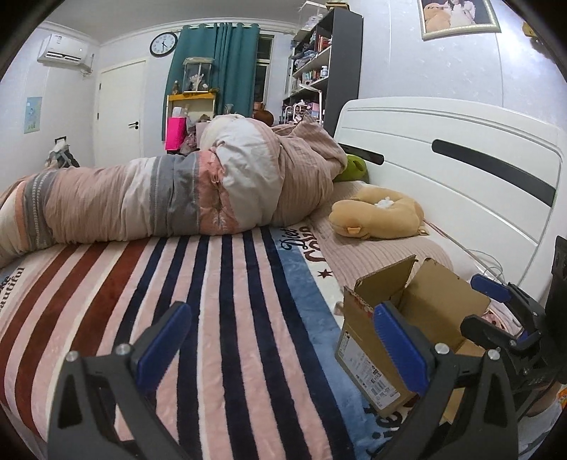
[request] Locate a white headboard and estimate the distance from the camera (cm).
[reply] (461, 170), 52.6 cm
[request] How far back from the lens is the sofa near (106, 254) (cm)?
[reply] I can't spot any sofa.
[request] The spot at pixel (249, 400) or the rolled pink-and-grey duvet near (160, 202): which one is farther away from the camera?
[reply] The rolled pink-and-grey duvet near (160, 202)
